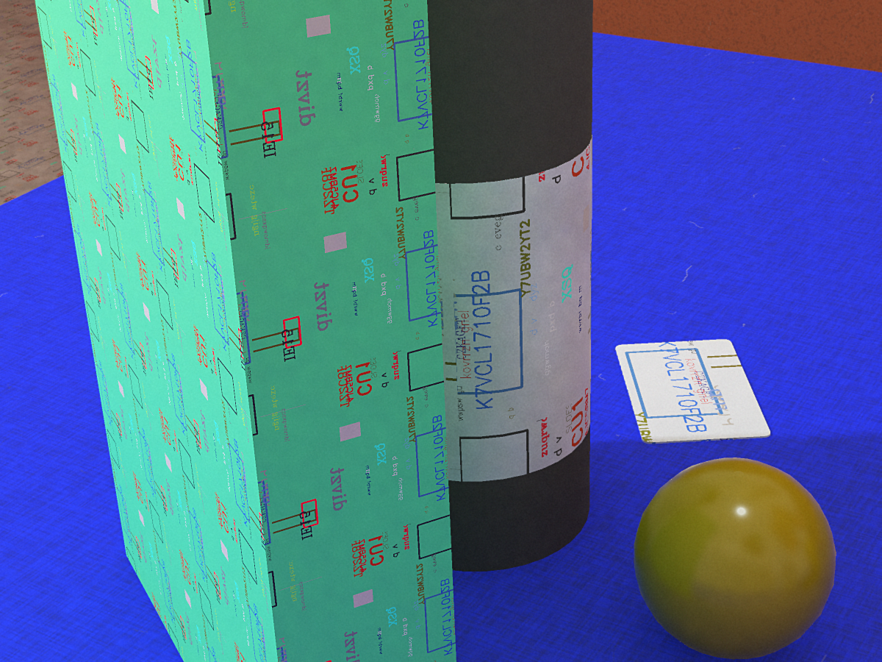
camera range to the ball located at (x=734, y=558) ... 49 centimetres.
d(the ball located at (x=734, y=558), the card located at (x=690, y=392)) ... 20 centimetres.
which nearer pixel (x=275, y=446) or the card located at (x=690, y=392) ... Pixel (x=275, y=446).
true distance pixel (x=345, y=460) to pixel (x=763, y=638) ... 18 centimetres.
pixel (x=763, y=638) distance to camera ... 50 centimetres.
